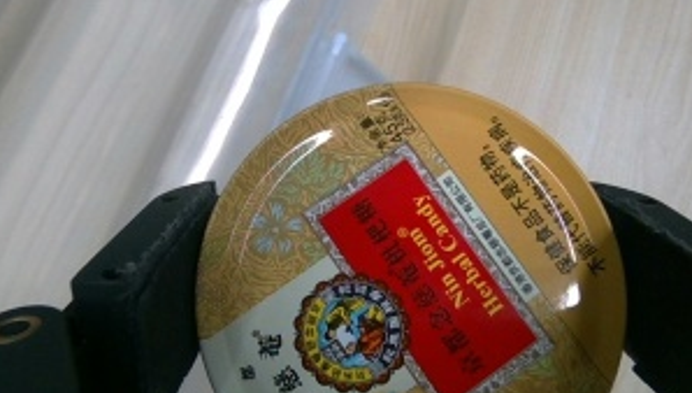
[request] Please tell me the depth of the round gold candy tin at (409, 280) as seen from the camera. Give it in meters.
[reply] Relative to the camera, the round gold candy tin at (409, 280) sits at a depth of 0.078 meters.
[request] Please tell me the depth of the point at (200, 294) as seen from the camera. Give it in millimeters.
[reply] From the viewpoint of this photo, the point at (200, 294) is 81 millimeters away.
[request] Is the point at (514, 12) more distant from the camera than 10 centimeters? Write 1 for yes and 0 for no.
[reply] 1
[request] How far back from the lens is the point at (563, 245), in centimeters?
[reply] The point at (563, 245) sits 7.8 centimeters from the camera.
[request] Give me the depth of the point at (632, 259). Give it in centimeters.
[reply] The point at (632, 259) is at a depth of 8.4 centimeters.
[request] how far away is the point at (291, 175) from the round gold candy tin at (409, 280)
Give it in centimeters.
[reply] Straight-line distance, the round gold candy tin at (409, 280) to the point at (291, 175): 2.5 centimeters.
